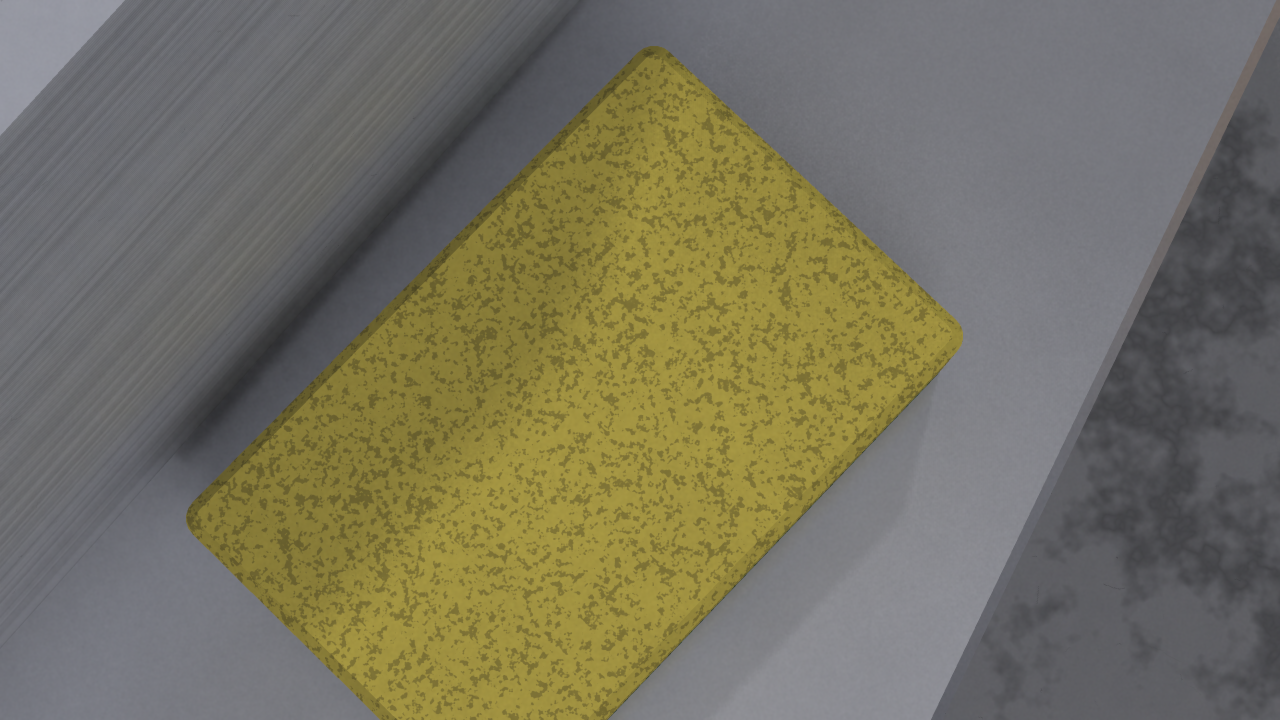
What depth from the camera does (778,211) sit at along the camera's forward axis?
39.9cm

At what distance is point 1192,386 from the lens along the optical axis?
1.085 meters

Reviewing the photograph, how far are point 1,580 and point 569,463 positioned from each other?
0.091 m

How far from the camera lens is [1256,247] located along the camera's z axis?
109.3cm

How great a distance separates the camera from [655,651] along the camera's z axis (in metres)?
0.389

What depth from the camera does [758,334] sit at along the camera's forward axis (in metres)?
0.396

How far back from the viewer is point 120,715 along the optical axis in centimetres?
41.9

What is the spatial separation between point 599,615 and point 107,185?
12.4 cm

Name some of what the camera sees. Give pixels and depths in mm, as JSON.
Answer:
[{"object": "sponge", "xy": [578, 418], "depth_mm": 394}]

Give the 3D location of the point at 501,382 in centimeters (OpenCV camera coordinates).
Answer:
(-2.2, 0.4, 39.5)

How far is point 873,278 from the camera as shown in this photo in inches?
15.63

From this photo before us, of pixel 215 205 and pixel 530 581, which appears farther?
pixel 530 581

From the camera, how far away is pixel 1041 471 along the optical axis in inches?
16.72

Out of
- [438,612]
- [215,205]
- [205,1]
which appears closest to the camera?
[205,1]

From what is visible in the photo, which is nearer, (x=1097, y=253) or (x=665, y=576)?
(x=665, y=576)

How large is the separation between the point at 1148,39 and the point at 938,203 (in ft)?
0.155

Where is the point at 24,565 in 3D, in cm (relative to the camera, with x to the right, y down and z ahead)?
(-9.8, 3.3, 39.5)
